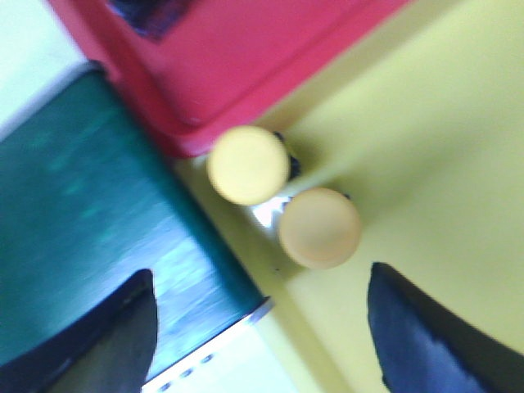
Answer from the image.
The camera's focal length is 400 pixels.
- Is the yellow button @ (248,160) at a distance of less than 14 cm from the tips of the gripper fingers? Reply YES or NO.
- YES
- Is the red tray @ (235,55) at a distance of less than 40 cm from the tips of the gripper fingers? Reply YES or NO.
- YES
